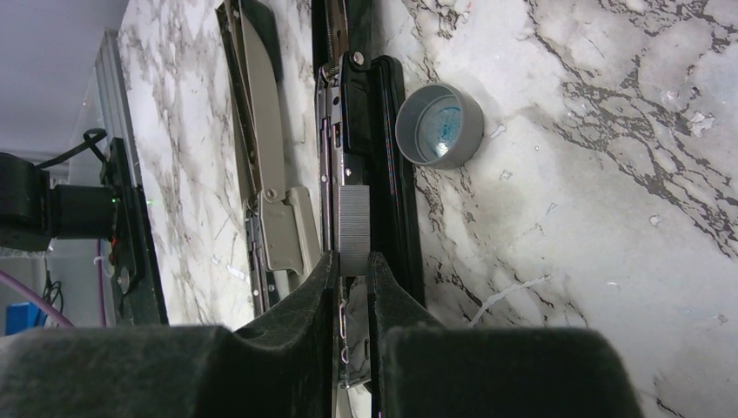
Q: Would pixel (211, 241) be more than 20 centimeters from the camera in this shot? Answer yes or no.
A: Yes
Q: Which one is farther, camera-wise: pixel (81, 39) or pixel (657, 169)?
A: Pixel (81, 39)
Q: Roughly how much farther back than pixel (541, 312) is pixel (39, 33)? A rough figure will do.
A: 39 centimeters
